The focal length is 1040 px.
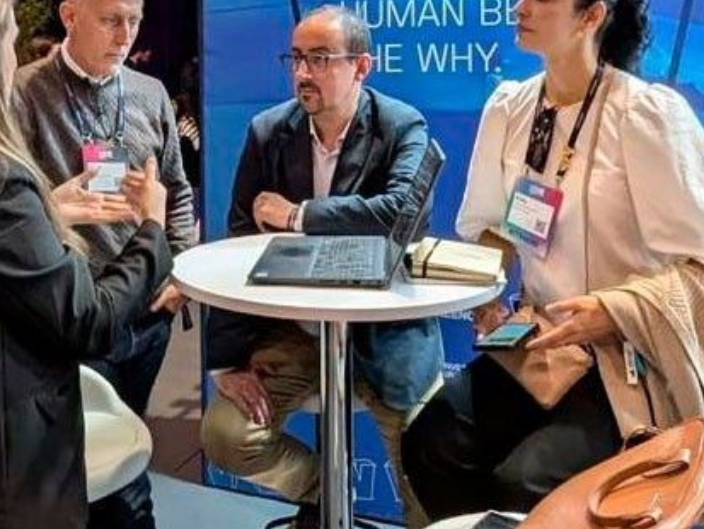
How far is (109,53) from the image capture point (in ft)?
7.62

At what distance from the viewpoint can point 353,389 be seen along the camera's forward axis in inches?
89.9

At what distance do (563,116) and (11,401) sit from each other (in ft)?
3.58

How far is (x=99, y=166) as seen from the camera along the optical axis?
1957mm

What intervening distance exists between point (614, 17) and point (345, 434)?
94cm

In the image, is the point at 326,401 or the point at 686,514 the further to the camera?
the point at 326,401

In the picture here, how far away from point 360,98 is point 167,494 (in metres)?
1.50

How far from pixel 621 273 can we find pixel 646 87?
0.32 metres

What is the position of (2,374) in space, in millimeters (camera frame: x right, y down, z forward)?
(-447, 141, 1310)

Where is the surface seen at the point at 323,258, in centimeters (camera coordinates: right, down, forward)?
(-5, -1, 185)

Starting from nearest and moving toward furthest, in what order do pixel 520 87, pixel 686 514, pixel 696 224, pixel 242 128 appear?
pixel 686 514
pixel 696 224
pixel 520 87
pixel 242 128

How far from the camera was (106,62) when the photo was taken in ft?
7.66

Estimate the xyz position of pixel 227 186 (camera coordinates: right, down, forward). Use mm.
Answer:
(-362, -226, 2998)

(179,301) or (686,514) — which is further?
(179,301)

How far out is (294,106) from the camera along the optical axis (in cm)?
239

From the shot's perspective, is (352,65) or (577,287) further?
(352,65)

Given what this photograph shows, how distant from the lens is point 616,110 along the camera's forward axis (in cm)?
181

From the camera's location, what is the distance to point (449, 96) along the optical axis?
2734 millimetres

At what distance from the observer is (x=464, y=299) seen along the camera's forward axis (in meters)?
1.64

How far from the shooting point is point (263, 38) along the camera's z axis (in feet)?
9.45

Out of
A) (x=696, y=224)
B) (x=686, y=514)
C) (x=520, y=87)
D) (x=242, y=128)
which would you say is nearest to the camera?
(x=686, y=514)

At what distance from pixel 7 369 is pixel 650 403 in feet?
3.41

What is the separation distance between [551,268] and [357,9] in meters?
1.18
